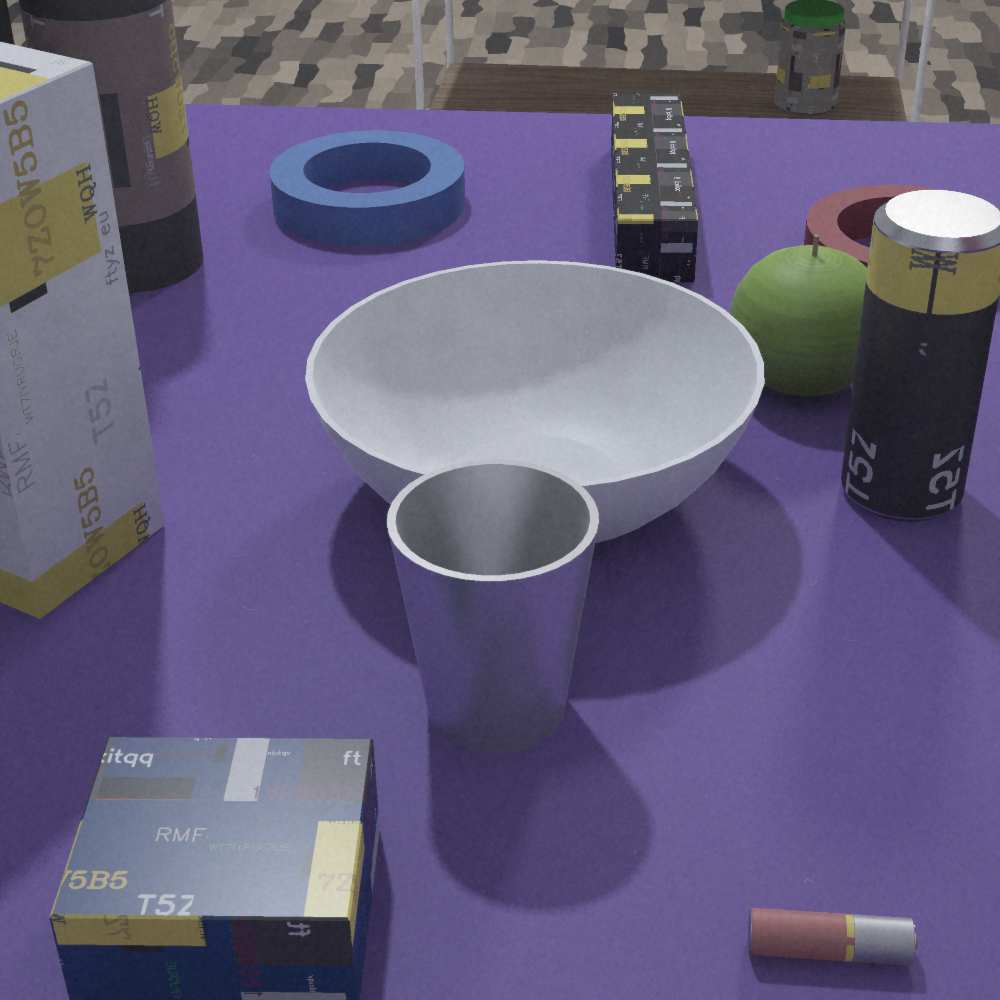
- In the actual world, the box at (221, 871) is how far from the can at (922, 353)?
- 13.7 inches.
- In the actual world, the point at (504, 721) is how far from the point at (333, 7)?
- 141.6 inches.
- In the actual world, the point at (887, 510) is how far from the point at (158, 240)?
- 16.5 inches.
